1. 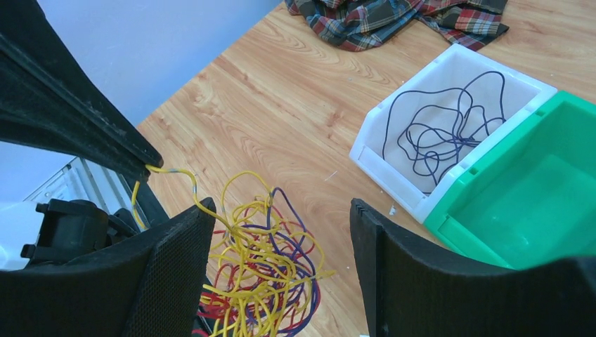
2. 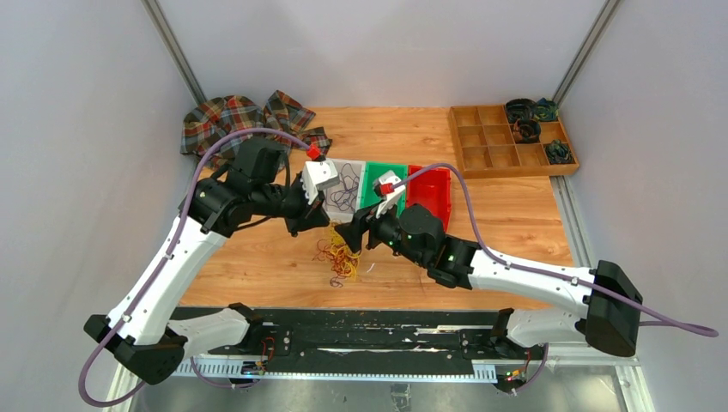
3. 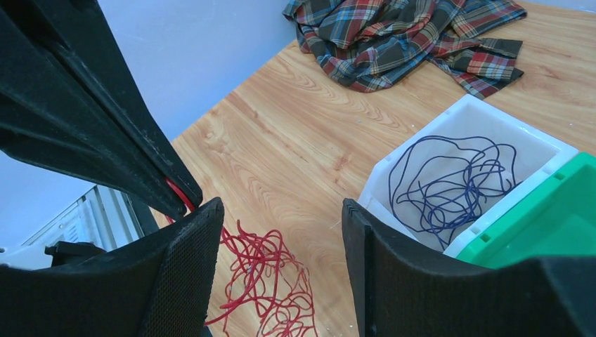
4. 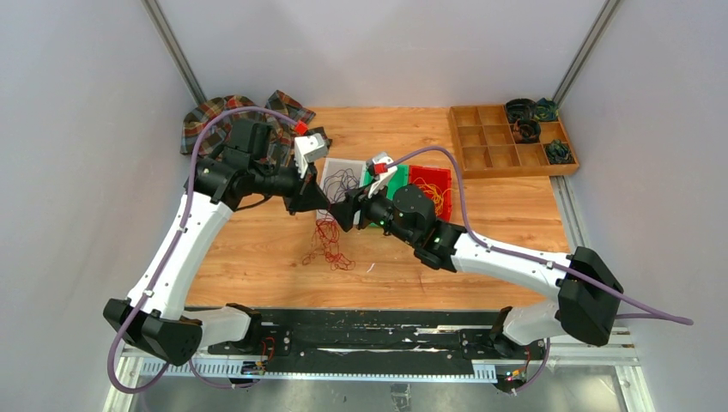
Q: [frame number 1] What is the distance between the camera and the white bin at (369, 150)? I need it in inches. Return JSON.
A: {"estimate_in": 14.3}
